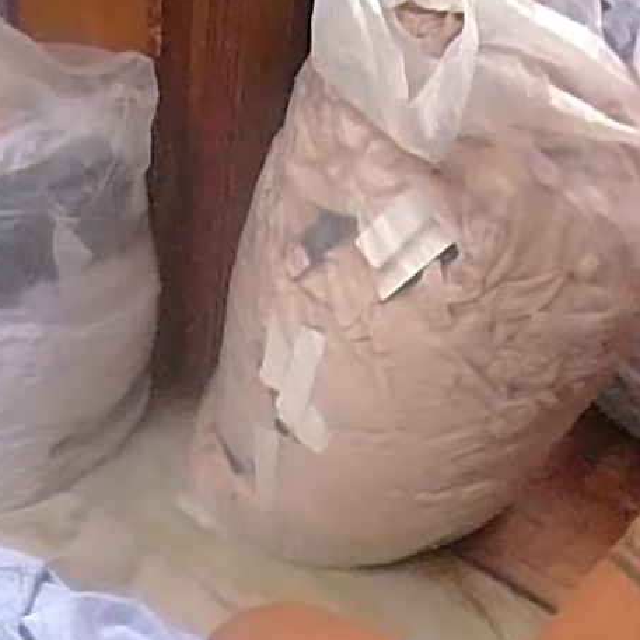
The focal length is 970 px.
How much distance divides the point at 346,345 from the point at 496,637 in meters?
0.484

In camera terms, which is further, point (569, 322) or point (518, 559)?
point (518, 559)

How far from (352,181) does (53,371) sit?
48.2 cm

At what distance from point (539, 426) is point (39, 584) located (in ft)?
2.315

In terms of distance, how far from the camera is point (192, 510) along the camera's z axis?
140.6 centimetres

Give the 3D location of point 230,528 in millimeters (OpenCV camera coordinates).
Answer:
(-130, 300, 1420)

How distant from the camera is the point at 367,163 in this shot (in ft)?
3.842

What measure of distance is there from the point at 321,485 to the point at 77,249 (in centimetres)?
43.4

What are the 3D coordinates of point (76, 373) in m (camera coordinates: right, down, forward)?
(-0.336, 0.073, 1.335)

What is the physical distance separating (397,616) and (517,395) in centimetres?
40.2

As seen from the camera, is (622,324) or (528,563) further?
(528,563)

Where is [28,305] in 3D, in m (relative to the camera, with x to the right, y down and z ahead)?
(-0.374, -0.018, 1.236)

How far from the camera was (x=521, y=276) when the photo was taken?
1.068 meters

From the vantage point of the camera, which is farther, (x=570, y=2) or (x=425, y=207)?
(x=570, y=2)

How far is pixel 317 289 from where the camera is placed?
1228mm

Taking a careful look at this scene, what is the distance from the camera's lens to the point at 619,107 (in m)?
1.118

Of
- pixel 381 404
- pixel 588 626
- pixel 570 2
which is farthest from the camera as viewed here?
pixel 570 2

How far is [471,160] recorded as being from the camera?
1.046 m

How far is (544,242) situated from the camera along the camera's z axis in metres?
1.060

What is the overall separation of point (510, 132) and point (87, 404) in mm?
699

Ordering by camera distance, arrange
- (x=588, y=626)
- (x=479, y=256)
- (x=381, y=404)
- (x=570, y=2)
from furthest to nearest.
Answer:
(x=570, y=2)
(x=381, y=404)
(x=479, y=256)
(x=588, y=626)

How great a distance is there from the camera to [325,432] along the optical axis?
4.036 feet

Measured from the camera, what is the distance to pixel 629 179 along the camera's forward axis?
3.585 feet
